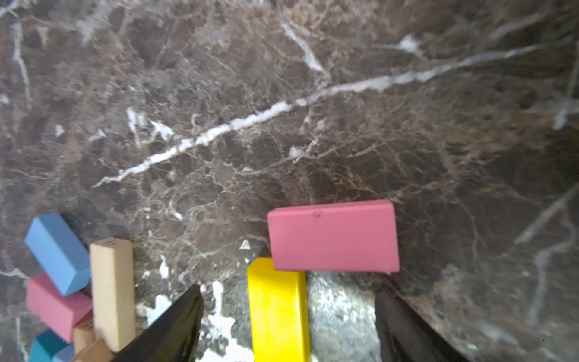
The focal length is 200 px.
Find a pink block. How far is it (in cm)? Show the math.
Position in the image: (332, 236)
Endpoints: (270, 243), (396, 235)
Size in the image = √((396 − 270)² + (243 − 235)²) = 126 px
True size ≈ 5.9 cm
Distance = focal length × true size / size in the image = 200 × 5.9 / 126 = 9.4 cm
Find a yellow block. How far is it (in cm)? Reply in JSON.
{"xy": [278, 296], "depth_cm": 10.7}
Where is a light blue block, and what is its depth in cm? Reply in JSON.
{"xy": [57, 248], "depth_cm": 16.0}
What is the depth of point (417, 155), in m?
0.10
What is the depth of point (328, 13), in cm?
10.4
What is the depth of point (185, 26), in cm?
13.0
